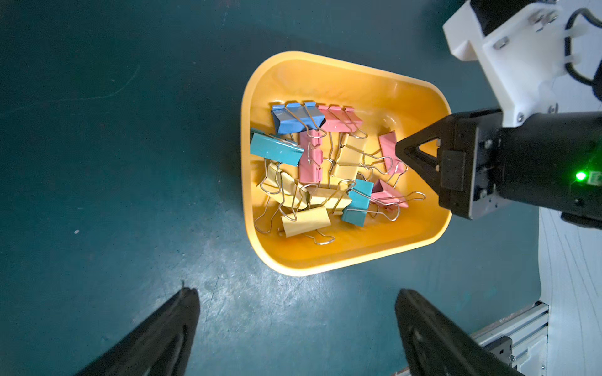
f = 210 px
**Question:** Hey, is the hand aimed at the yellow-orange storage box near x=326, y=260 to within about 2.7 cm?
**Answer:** No.

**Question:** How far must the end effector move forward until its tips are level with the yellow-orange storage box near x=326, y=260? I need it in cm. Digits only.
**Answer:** 6.5

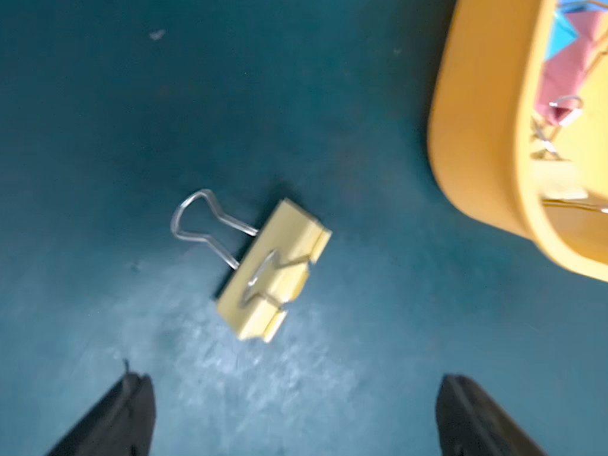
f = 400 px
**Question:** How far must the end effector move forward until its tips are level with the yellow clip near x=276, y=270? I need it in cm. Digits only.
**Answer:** 6.3

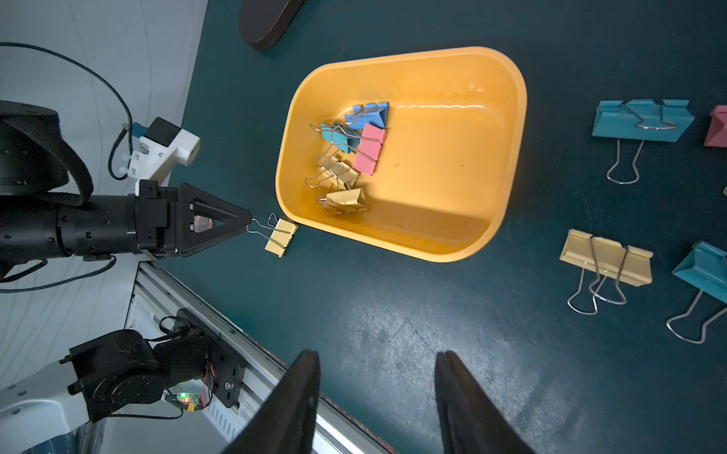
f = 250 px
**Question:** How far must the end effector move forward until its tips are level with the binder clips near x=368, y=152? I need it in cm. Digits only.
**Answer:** 24.1

